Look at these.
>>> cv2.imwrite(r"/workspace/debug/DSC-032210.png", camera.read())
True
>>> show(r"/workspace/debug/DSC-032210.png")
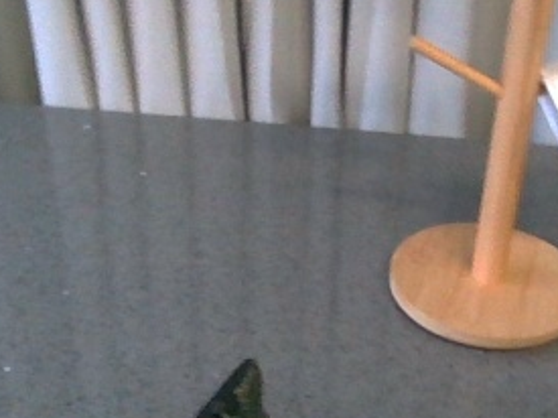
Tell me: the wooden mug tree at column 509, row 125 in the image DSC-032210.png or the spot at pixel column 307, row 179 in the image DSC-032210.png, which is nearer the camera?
the wooden mug tree at column 509, row 125 in the image DSC-032210.png
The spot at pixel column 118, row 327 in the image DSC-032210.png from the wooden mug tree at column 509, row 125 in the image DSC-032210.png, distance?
26.2 centimetres
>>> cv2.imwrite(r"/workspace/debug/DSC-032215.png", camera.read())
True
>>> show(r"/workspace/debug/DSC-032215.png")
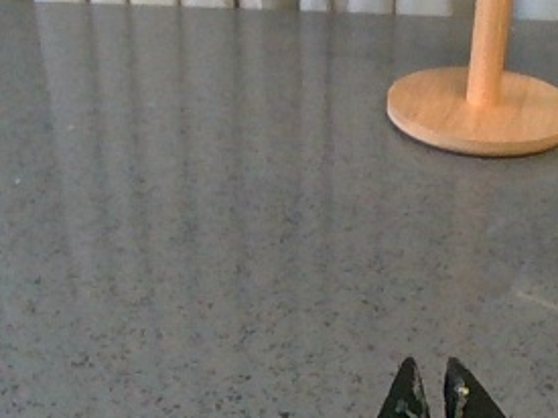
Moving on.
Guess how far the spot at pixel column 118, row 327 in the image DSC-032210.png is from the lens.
49.9 centimetres
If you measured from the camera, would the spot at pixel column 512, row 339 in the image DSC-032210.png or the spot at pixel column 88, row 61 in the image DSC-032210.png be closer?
the spot at pixel column 512, row 339 in the image DSC-032210.png
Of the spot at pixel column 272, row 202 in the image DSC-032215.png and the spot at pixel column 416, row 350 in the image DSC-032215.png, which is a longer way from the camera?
the spot at pixel column 272, row 202 in the image DSC-032215.png
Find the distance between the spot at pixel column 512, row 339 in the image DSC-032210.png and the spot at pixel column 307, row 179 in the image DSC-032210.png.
25.1 centimetres
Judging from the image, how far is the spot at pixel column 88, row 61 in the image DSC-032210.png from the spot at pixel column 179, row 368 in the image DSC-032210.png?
39.3 centimetres
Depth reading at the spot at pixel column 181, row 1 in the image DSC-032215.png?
77.5 centimetres
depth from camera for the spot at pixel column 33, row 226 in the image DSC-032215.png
43.0 centimetres
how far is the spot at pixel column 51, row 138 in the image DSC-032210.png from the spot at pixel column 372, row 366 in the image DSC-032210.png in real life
39.3 centimetres
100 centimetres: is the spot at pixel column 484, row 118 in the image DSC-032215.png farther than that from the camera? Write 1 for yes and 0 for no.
0
